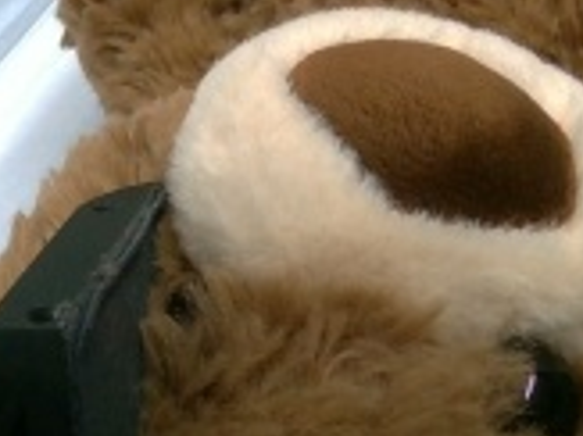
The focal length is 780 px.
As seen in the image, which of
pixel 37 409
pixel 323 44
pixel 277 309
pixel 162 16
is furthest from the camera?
pixel 162 16

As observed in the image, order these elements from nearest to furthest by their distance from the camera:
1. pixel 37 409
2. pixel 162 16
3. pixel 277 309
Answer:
pixel 37 409 < pixel 277 309 < pixel 162 16

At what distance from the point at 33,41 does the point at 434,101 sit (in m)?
0.214

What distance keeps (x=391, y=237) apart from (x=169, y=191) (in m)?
0.033

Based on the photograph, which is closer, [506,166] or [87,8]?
[506,166]

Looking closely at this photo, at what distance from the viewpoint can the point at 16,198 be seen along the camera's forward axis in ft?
0.779

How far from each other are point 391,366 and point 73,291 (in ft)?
0.119

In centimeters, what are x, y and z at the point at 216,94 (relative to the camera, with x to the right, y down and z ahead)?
(-1.1, -1.8, 11.1)

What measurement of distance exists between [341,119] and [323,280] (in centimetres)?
2.2

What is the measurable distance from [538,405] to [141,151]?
0.082 m

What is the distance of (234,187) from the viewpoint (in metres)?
0.098

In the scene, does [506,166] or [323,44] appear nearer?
[506,166]

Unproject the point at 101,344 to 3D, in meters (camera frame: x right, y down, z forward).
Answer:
(-0.019, 0.012, 0.078)

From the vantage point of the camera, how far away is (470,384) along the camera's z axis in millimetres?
88

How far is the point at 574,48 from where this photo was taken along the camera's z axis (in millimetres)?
133

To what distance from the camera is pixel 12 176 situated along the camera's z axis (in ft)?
0.797

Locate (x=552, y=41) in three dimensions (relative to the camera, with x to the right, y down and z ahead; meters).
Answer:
(0.046, -0.031, 0.135)

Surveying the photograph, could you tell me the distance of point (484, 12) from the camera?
0.143 meters

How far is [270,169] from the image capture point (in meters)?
0.096

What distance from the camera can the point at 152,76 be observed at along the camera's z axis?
7.10 inches

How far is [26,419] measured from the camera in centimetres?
7.2

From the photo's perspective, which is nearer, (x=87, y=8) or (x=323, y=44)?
(x=323, y=44)
